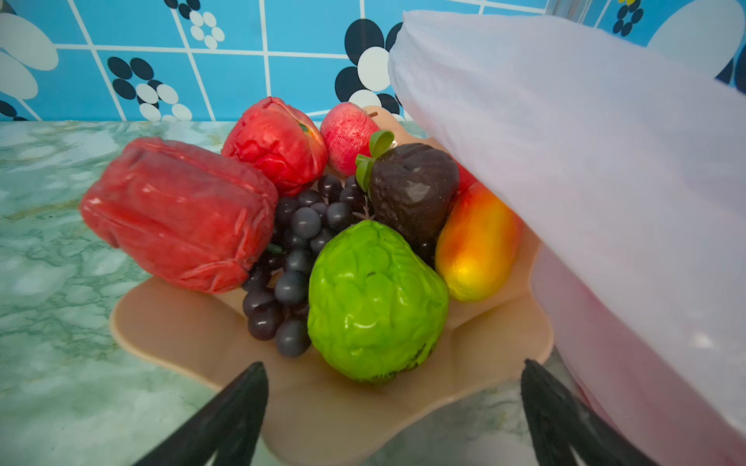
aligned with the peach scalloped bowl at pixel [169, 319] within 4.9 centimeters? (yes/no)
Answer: no
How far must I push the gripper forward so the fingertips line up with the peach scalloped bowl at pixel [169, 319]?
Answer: 2.8 centimeters
